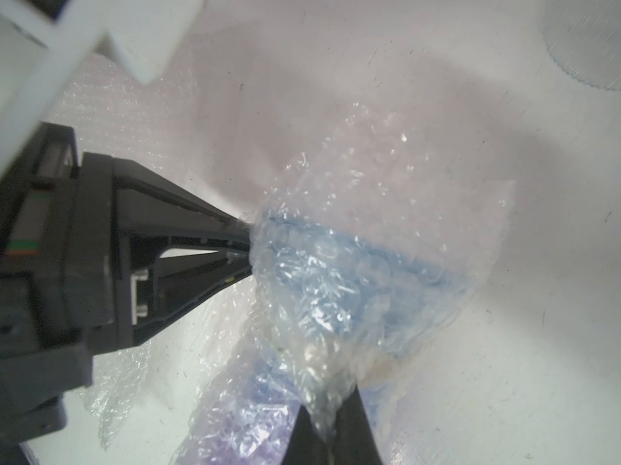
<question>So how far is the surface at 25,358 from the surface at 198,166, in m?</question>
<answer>0.16 meters</answer>
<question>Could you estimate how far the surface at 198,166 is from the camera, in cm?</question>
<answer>21 centimeters</answer>
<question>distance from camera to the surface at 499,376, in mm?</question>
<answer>145 millimeters</answer>
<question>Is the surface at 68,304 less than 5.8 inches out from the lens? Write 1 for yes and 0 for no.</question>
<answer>1</answer>
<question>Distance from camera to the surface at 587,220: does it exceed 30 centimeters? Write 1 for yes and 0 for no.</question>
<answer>0</answer>
